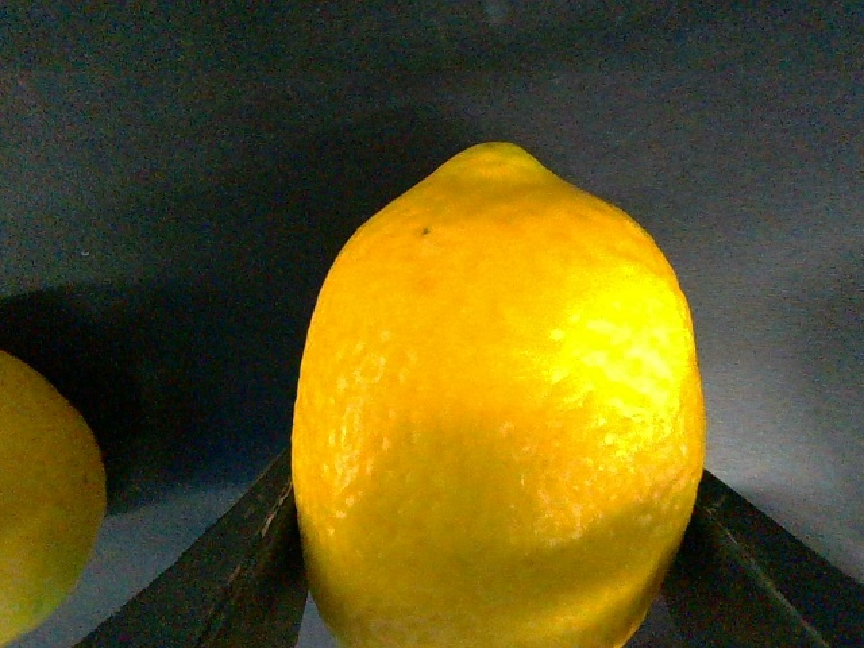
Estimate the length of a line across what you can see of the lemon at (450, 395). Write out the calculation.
Real span: about 5.4 cm
Edge pixels: (297, 395), (702, 395)
Span in the image = 702 - 297 = 405 px
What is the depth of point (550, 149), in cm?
12.0
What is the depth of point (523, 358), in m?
0.061
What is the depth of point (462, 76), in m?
0.118
